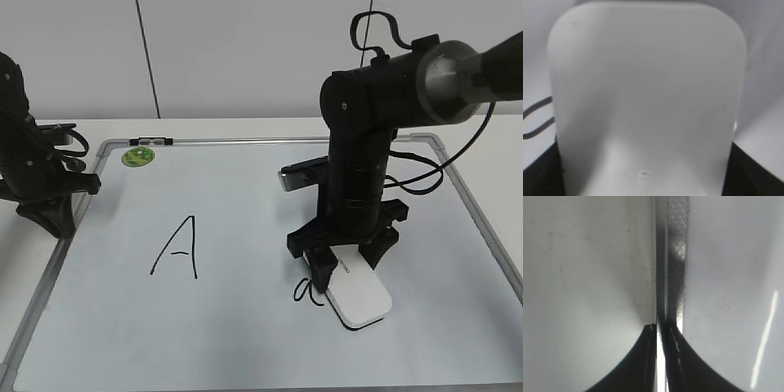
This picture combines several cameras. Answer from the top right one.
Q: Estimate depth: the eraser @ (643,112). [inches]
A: Approximately 3.5 inches.
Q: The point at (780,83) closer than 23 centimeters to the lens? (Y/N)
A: Y.
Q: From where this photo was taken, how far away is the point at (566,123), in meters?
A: Approximately 0.090 meters.
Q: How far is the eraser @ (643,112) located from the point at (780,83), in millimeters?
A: Approximately 73 millimeters.
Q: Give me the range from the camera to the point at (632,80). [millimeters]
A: Approximately 84 millimeters.
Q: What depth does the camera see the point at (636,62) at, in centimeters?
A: Approximately 8.2 centimeters.
